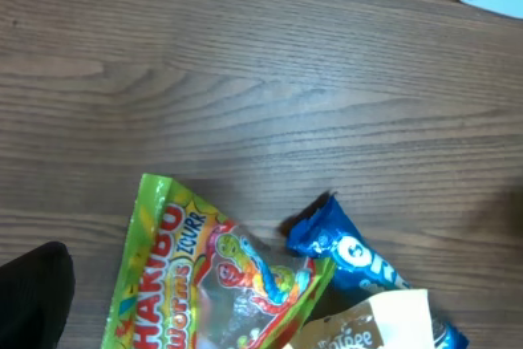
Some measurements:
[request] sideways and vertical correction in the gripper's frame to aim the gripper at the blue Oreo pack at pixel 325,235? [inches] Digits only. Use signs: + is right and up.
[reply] (1, -7)
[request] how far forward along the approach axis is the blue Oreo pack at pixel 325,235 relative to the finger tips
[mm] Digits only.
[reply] 200
